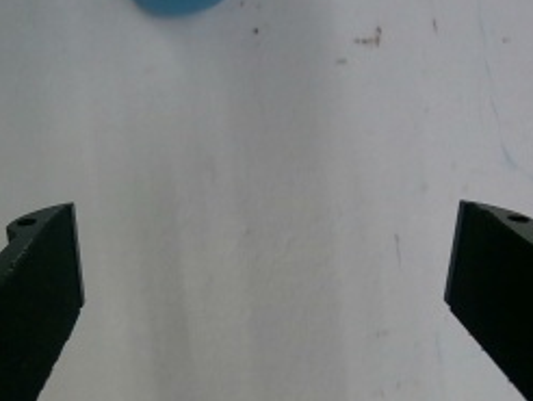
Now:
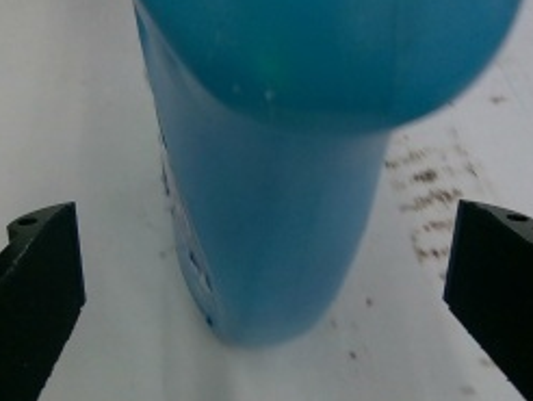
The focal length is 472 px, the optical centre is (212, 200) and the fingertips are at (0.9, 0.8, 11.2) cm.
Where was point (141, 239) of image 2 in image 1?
out of view
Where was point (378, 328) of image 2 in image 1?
[278, 9]
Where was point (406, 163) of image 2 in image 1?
out of view
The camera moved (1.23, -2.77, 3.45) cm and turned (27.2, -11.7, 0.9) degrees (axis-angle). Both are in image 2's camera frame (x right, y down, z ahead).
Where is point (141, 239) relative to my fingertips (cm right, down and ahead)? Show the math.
Match in image 1: out of view, so can't triangulate
Estimated depth ≈ 19.6 cm
Right of the camera = (x - centre x) × depth / focal length = (141 - 212) × 19.6 / 472 = -2.9 cm
Down from the camera = (y - centre y) × depth / focal length = (239 - 200) × 19.6 / 472 = 1.6 cm
Offset = (right, down, depth) - fingertips = (-2.9, 1.6, 19.6) - (0.9, 0.8, 11.2) = (-3.8, 0.8, 8.4) cm
Between the fingers? no
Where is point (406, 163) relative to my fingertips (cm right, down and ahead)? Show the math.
Match in image 1: out of view, so can't triangulate
Estimated depth ≈ 20.9 cm
Right of the camera = (x - centre x) × depth / focal length = (406 - 212) × 20.9 / 472 = 8.6 cm
Down from the camera = (y - centre y) × depth / focal length = (163 - 200) × 20.9 / 472 = -1.6 cm
Offset = (right, down, depth) - fingertips = (8.6, -1.6, 20.9) - (0.9, 0.8, 11.2) = (7.7, -2.4, 9.7) cm
Between the fingers? no
